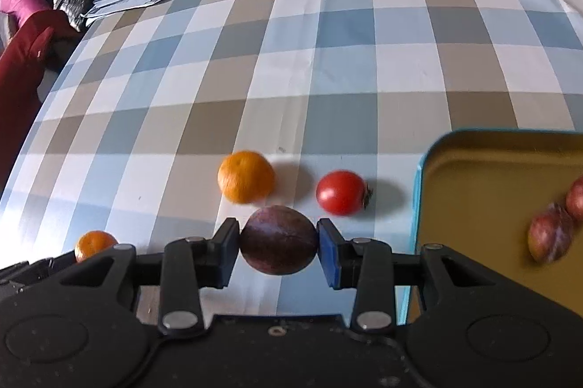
- Planning a pinch grasp: is the big orange at pixel x=244, y=177 narrower than the 3 cm finger gap?
- Nope
- Let's figure out how wide the red tomato is. Tell me briefly.
- Maybe 3.5 cm.
- What's the depth to the red tomato? Tell me briefly.
- I'd estimate 22.1 cm.
- I want to know how far the red tomato at pixel x=343, y=193 is from the big orange at pixel x=244, y=177. Tell me briefly.
- roughly 7.3 cm
